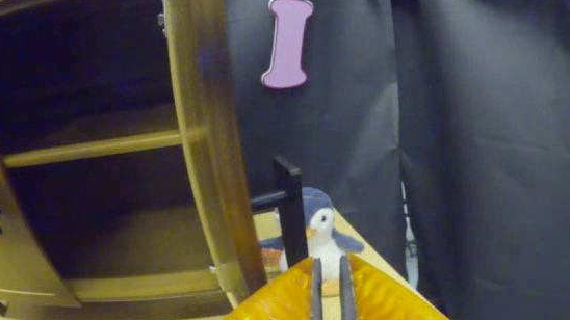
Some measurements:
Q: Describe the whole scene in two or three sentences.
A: A wooden cabinet with a dark interior and a shelf stands open on the left, and its door has a black handle. A blue and white plush penguin sits behind the handle, with the gripper's orange sides and dark tips in front of it at the bottom. Dark cloth hangs in the background, with a pink shape like a capital letter I on it.
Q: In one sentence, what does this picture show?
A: A gripper with orange sides is in front of a plush penguin, next to an open wooden cabinet and a dark cloth backdrop.
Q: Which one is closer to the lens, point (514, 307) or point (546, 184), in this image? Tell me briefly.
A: Point (546, 184) is closer.
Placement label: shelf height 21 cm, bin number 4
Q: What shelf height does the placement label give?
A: The label gives a shelf height of 21 cm.
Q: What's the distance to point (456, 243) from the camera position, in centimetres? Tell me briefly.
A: Roughly 73.3 cm.
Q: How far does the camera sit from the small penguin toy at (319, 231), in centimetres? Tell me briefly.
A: About 53.5 cm from the camera.
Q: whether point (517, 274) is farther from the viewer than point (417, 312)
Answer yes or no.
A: Yes
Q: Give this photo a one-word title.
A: Penguin
